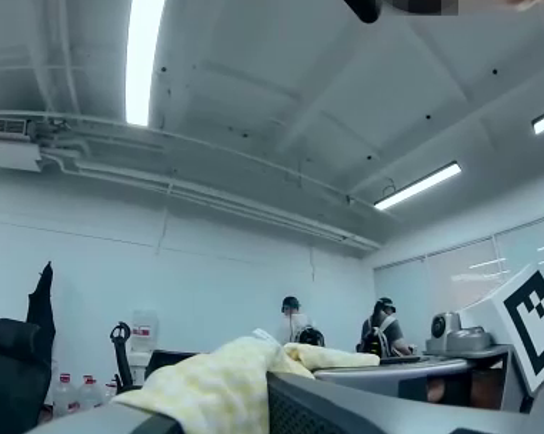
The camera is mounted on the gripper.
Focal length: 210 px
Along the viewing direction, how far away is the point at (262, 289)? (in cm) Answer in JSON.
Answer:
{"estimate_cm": 282.9}
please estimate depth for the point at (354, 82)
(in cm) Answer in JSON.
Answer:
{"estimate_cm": 229.4}
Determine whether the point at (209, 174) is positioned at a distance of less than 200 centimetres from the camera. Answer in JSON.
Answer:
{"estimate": false}
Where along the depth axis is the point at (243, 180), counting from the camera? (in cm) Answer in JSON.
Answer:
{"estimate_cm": 332.4}
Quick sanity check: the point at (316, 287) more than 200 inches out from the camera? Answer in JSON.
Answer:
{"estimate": false}
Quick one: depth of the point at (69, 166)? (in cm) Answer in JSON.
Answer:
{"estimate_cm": 186.1}
